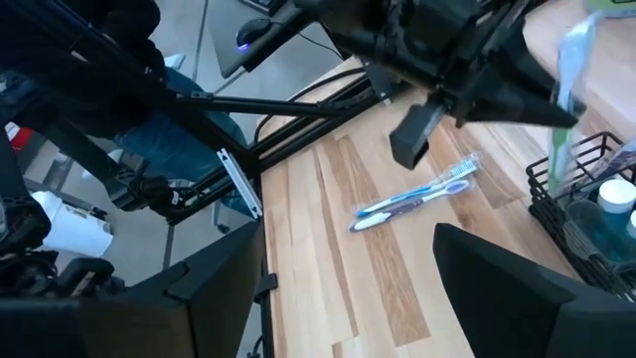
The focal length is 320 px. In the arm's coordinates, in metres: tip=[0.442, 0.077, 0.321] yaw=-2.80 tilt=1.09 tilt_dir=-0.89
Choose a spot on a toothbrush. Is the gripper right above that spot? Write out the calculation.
Toothbrush: at (455, 187)
Going straight down, the gripper lands at: (501, 356)
Gap right in the image ≈ 0.006 m (measured in the arm's xy plane; from this camera angle, the point appears left of the landing spot)
Gap up in the image ≈ 0.203 m
Image right, in the arm's axes = (cos(yaw), sin(yaw)) = (cos(-2.80), sin(-2.80)) = (-0.942, -0.335)
Image up, in the arm's axes = (-sin(yaw), cos(yaw)) = (0.335, -0.942)
Move = gap right × image right + gap up × image up = 0.006 × (-0.942, -0.335) + 0.203 × (0.335, -0.942) = (0.062, -0.193) m
New position = tip + move = (0.442, 0.077) + (0.062, -0.193) = (0.504, -0.116) m
Length of the move = √(0.062² + (-0.193)²) = 0.203 m
Lined up (within 0.02 m)? 0.203 ≥ 0.02, so no
